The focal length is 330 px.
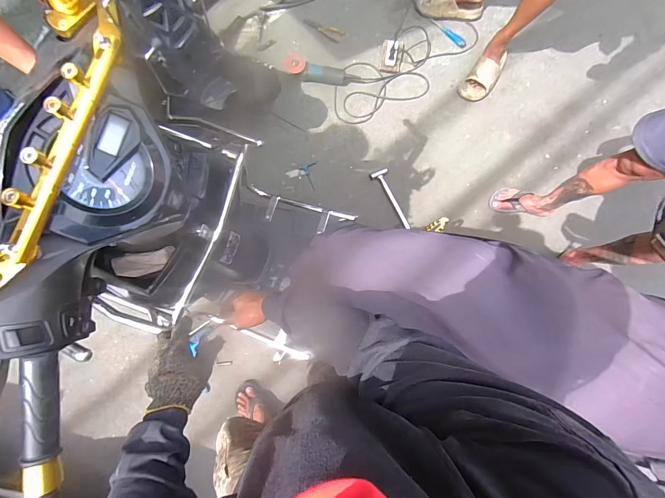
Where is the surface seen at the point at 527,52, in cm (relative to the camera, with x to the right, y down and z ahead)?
(85.8, -86.7, 152.4)

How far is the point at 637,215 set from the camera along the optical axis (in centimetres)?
137.9

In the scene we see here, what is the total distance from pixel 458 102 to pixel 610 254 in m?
0.841

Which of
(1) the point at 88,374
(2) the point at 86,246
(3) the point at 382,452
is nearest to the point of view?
(3) the point at 382,452

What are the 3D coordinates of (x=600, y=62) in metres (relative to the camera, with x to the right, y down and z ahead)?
(1.196, -0.832, 1.555)

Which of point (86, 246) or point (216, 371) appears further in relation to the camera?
point (216, 371)

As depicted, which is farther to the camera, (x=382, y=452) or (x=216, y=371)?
(x=216, y=371)

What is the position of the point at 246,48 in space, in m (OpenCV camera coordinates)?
(-0.382, -0.882, 1.464)

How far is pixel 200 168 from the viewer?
631 mm

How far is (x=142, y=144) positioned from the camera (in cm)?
35.1

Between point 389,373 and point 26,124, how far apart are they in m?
0.428

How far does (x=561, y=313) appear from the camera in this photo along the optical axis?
49.8 centimetres

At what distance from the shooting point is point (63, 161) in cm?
29.3

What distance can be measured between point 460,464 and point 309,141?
1.386 m

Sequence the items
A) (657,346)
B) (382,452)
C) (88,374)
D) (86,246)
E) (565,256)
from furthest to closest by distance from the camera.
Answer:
(565,256)
(88,374)
(657,346)
(86,246)
(382,452)

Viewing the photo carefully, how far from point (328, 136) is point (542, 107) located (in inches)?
37.53

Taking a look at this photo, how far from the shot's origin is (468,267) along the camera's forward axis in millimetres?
585

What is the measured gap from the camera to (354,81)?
4.837 ft

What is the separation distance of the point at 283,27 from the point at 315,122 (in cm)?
46.6

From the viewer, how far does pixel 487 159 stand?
1444mm

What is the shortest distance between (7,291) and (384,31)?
5.508 ft

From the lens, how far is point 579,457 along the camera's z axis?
179mm

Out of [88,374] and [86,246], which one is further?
[88,374]
